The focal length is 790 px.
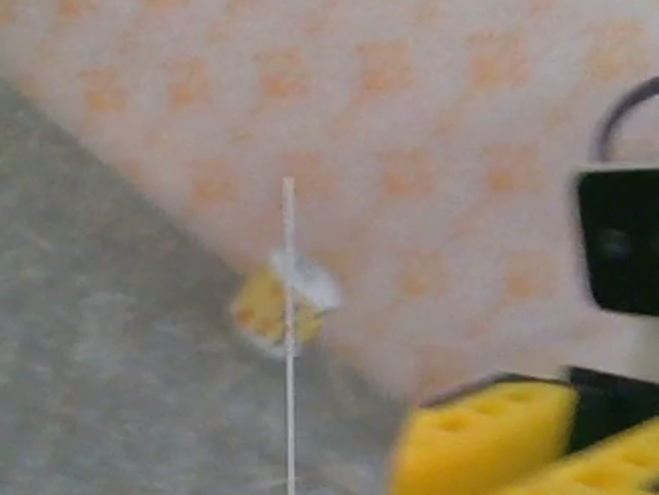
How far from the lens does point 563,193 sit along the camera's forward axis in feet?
2.217

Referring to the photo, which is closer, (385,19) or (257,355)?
(257,355)

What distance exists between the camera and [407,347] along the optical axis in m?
0.744

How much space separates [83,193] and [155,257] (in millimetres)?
85

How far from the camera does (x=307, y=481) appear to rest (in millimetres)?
550

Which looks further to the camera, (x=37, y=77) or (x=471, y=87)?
(x=37, y=77)

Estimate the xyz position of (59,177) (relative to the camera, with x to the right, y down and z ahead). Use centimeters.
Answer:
(-23.0, -5.9, 66.5)

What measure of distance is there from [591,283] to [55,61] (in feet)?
2.246

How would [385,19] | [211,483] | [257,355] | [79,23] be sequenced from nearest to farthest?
[211,483], [257,355], [385,19], [79,23]

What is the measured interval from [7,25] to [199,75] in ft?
0.707

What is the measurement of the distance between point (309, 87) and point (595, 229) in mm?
522

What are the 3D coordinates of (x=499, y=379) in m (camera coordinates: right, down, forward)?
(0.048, 0.037, 0.222)

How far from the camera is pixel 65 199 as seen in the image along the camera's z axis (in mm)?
643

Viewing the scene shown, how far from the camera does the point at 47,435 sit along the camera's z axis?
1.429ft

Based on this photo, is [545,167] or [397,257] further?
[397,257]

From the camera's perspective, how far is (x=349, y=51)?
700 mm

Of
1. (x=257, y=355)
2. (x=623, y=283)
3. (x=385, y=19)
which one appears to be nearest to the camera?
(x=623, y=283)

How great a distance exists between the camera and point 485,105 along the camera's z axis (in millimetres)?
678

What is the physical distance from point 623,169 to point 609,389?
2.36 inches

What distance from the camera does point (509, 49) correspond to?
0.663 m

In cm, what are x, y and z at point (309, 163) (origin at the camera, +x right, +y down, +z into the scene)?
(-1.9, -7.7, 73.2)

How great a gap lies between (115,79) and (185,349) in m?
0.320

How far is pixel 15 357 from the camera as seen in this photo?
0.468m
